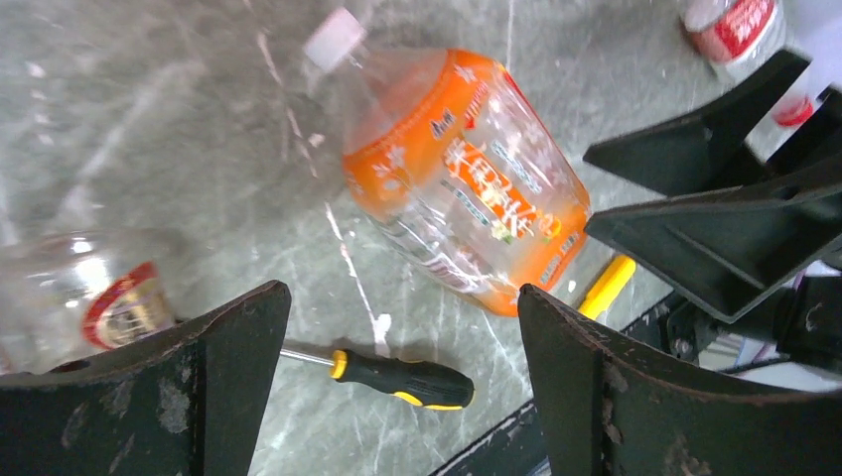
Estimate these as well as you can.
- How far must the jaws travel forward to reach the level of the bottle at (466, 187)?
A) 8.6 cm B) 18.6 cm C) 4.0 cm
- A)
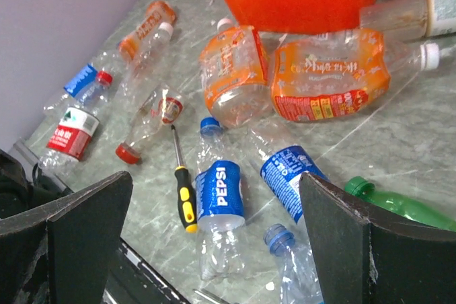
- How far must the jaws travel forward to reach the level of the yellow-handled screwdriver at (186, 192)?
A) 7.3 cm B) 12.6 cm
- B)
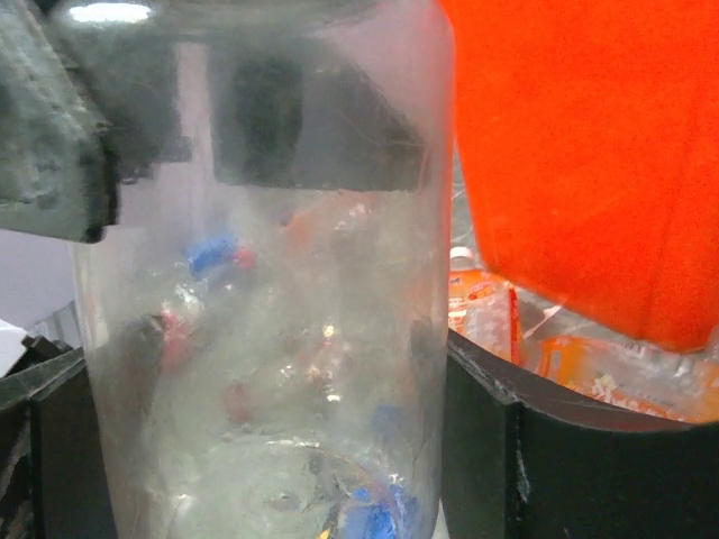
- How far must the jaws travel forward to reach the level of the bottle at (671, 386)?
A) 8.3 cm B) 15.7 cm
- A)
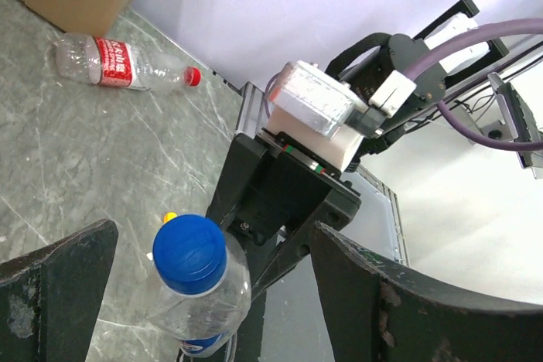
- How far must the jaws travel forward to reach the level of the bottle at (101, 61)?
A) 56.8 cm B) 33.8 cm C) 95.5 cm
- B)
